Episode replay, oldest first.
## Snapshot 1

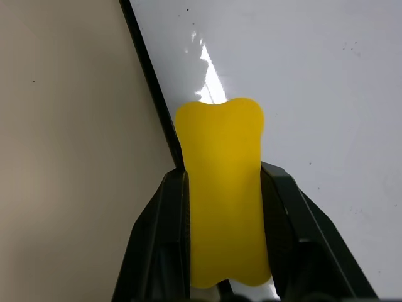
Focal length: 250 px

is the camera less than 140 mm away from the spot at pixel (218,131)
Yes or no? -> Yes
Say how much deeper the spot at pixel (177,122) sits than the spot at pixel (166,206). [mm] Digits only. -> 25
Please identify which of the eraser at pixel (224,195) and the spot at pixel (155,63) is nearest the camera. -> eraser at pixel (224,195)
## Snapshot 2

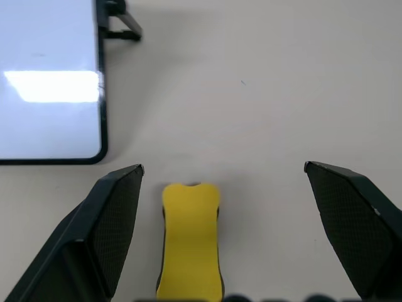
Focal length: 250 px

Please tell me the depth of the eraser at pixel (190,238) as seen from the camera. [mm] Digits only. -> 148
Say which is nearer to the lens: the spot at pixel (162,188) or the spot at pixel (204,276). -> spot at pixel (204,276)
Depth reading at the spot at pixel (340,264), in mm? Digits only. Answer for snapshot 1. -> 58
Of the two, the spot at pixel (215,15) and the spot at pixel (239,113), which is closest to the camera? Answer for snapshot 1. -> spot at pixel (239,113)
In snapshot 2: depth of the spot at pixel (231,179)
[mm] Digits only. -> 173
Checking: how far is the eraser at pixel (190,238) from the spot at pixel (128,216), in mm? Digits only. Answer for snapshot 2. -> 74
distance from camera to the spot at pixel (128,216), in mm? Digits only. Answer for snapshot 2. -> 84
